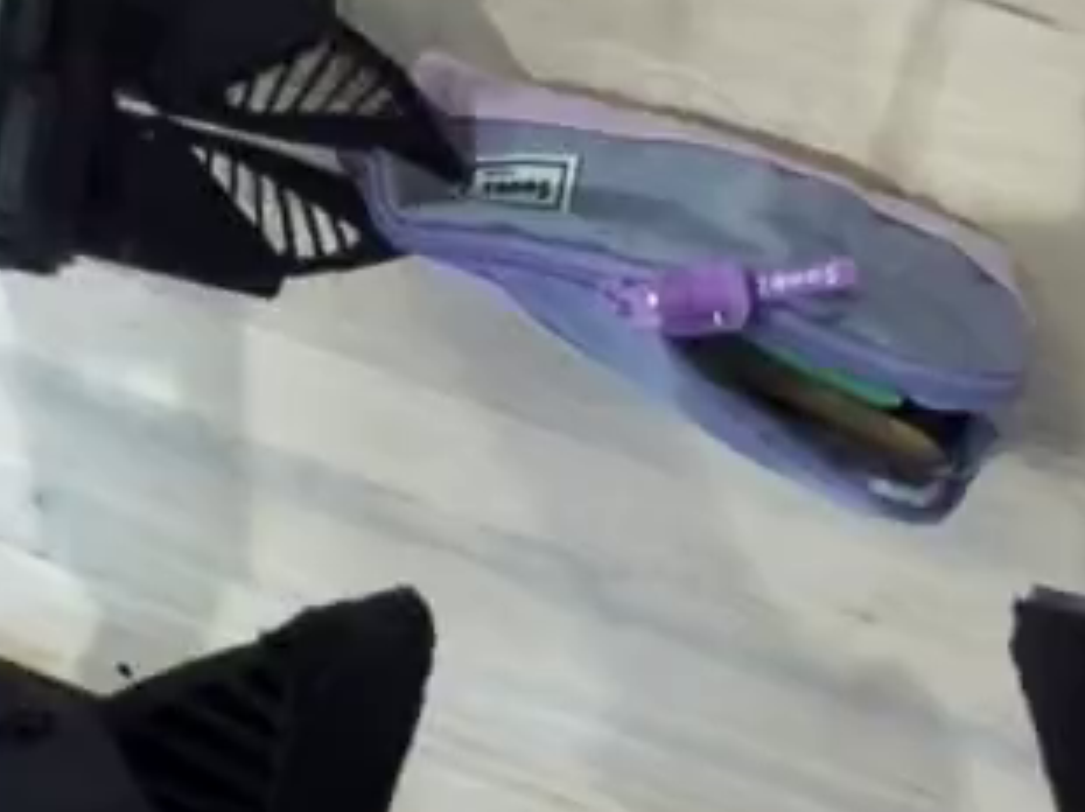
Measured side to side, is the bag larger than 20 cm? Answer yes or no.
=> no
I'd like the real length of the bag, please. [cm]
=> Estimated 17.2 cm.
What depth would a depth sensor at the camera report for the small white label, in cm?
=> The small white label sits about 37.9 cm away.
